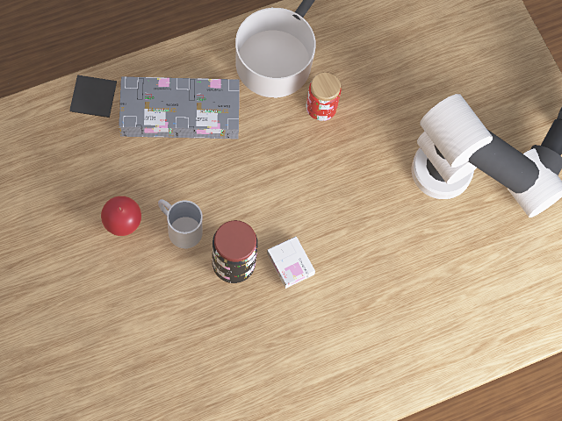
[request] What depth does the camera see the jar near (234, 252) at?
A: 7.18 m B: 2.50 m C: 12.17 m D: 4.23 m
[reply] B: 2.50 m
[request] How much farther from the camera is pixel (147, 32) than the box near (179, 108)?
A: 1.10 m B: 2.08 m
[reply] A: 1.10 m
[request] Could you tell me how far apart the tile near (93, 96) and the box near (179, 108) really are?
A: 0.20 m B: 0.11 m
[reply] A: 0.20 m
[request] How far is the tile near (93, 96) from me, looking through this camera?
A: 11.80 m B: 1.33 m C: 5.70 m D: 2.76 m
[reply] D: 2.76 m
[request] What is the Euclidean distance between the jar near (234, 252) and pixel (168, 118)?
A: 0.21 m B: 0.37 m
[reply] B: 0.37 m
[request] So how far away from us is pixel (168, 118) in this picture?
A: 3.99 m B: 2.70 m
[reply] B: 2.70 m
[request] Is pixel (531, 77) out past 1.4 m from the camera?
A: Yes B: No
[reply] A: Yes
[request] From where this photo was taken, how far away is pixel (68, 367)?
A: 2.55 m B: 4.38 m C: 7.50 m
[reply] A: 2.55 m
